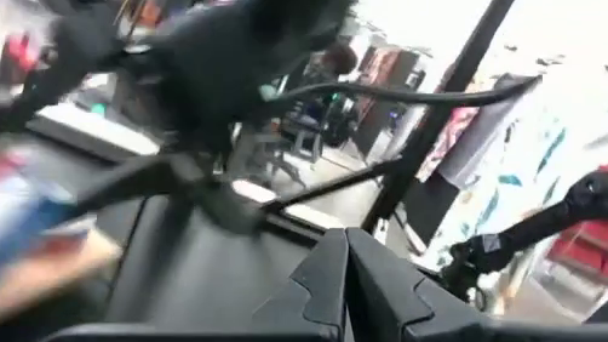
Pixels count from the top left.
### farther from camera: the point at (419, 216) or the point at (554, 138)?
the point at (419, 216)

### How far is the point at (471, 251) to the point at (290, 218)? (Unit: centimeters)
39 cm

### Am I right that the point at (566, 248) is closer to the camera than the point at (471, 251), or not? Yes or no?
no

